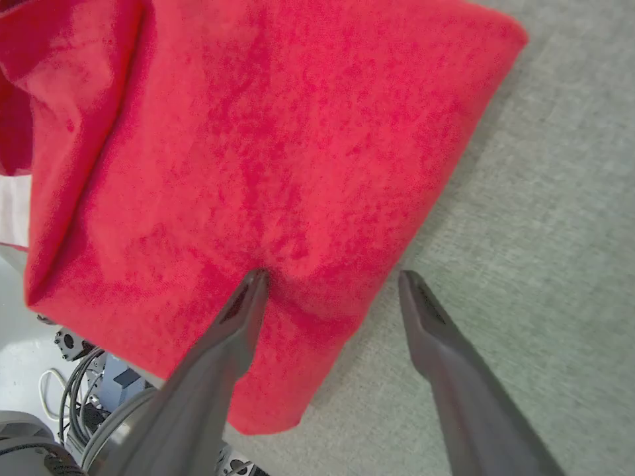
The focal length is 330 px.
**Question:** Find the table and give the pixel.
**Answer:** [606, 231]

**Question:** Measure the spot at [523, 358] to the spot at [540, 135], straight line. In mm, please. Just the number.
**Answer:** 69

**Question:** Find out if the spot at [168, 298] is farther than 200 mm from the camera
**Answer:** No

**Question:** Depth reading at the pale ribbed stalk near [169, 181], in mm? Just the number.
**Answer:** Not found

